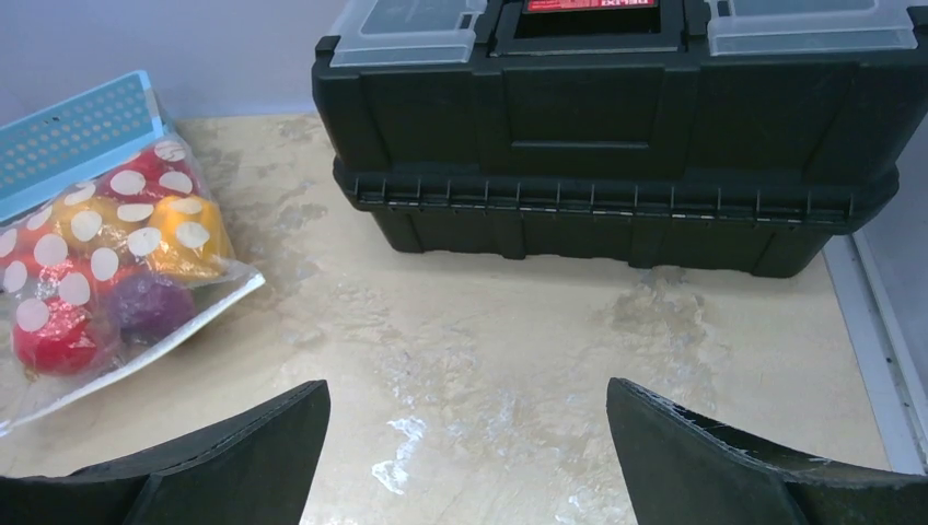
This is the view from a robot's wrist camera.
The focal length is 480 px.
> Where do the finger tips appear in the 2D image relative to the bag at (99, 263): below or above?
below
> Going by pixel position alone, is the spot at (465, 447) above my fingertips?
no
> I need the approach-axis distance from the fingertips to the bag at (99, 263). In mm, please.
about 235 mm
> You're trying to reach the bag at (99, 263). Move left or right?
left
